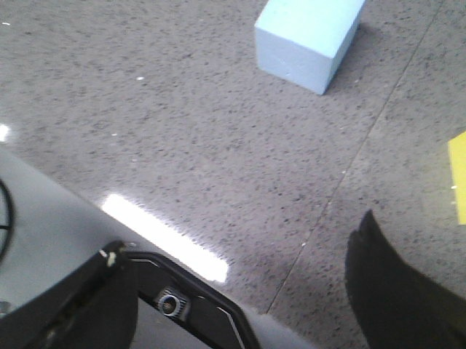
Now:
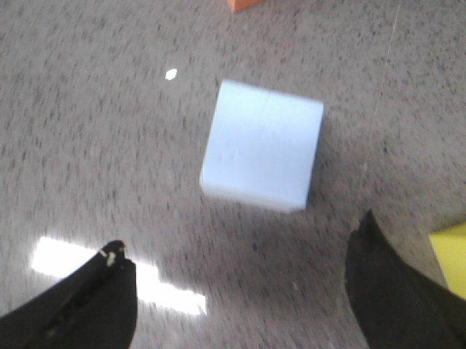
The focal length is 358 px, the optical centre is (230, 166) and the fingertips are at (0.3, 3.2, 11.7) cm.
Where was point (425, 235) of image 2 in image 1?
[445, 143]
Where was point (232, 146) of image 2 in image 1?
[286, 6]
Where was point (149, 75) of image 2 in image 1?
out of view
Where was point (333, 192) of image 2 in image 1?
[368, 89]
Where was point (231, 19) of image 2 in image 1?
out of view
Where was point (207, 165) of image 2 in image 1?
[262, 16]
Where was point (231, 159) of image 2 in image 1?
[282, 15]
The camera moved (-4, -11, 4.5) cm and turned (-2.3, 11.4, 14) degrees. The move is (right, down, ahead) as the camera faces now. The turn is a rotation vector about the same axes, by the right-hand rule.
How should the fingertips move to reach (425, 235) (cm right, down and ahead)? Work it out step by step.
In image 1: (445, 143)
Lens distortion: small
With the camera's turn undone = (445, 143) rotated by (2.3, -11.4, -14) degrees = (347, 92)
Shift in y = 92 − 235 = -143 px
Pixels from centre = 92 − 166 = -74 px
Depth = (focal length × move down − pixels from centre × move ahead) ÷ shift = (358 × (-11) − (-74) × 4.5) ÷ (-143) = (-3938 − (-333)) ÷ (-143) = -3605 ÷ (-143) = 25.2 cm
Right of the camera = (x − centre x) × depth ÷ focal length = (425 − 230) × 25.2 ÷ 358 = 13.7 cm
Down from the camera = (y − centre y) × depth ÷ focal length = (235 − 166) × 25.2 ÷ 358 = 4.9 cm
Offset = (right, down, depth) − fingertips = (13.7, 4.9, 25.2) − (0.3, 3.2, 11.7) = (13.4, 1.7, 13.5) cm
Would closing now pinch that exact spot? no
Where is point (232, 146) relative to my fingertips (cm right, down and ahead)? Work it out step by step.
In image 1: (286, 6)
Lens distortion: small
With the camera's turn undone = (286, 6) rotated by (2.3, -11.4, -14) degrees = (173, -12)
Shift in y = -12 − 146 = -158 px
Pixels from centre = -12 − 166 = -178 px
Depth = (focal length × move down − pixels from centre × move ahead) ÷ shift = (358 × (-11) − (-178) × 4.5) ÷ (-158) = (-3938 − (-801)) ÷ (-158) = -3137 ÷ (-158) = 19.9 cm
Right of the camera = (x − centre x) × depth ÷ focal length = (232 − 230) × 19.9 ÷ 358 = 0.1 cm
Down from the camera = (y − centre y) × depth ÷ focal length = (146 − 166) × 19.9 ÷ 358 = -1.1 cm
Offset = (right, down, depth) − fingertips = (0.1, -1.1, 19.9) − (0.3, 3.2, 11.7) = (-0.2, -4.3, 8.2) cm
Would closing now pinch that exact spot? no
